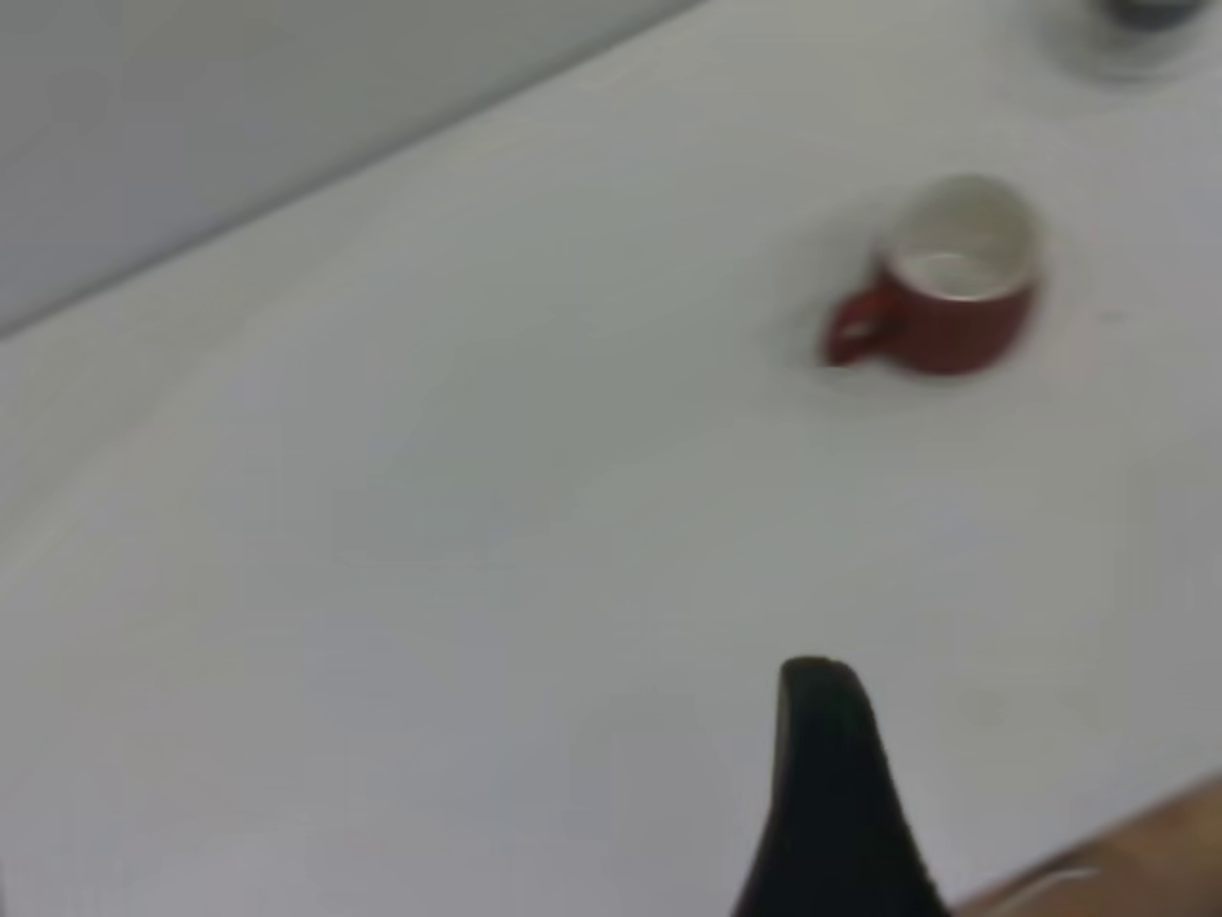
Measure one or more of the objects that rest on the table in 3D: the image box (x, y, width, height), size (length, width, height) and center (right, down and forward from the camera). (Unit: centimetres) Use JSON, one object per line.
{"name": "red mug", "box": [825, 176, 216, 198], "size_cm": [10.4, 8.6, 7.6], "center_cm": [18.1, -9.8, 65.8]}

